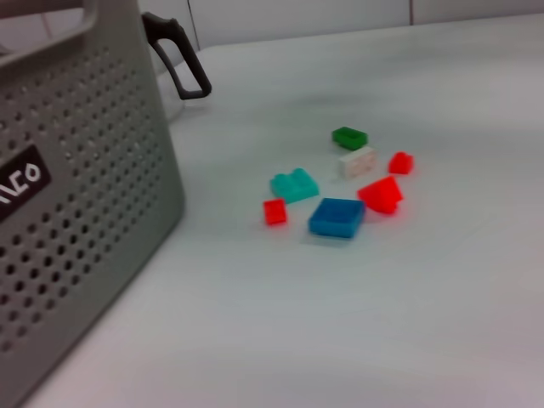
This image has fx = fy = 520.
<question>I'm trying to tell which is farther from the camera, the small white block at (359,161) or the grey perforated storage bin at (82,118).</question>
<answer>small white block</answer>
<question>Is the width of the small white block at (359,161) above 1 cm?</question>
<answer>Yes</answer>
<question>I'm wondering whether the small red block at (274,207) is less wide than 3.3 cm.</question>
<answer>Yes</answer>
